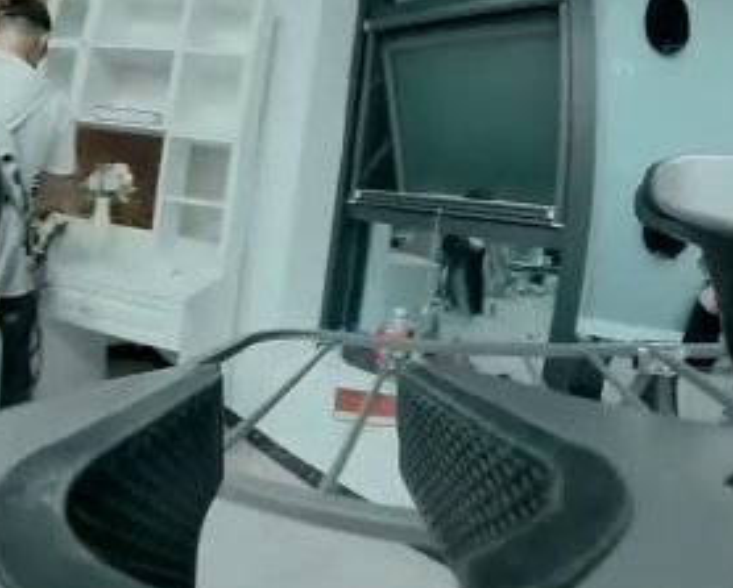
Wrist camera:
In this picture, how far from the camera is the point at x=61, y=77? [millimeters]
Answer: approximately 1195 mm
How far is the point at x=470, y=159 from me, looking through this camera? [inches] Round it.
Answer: approximately 61 in
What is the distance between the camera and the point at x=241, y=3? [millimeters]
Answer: approximately 1229 mm
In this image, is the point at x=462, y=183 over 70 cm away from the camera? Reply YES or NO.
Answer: YES
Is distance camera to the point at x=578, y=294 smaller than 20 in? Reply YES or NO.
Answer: NO
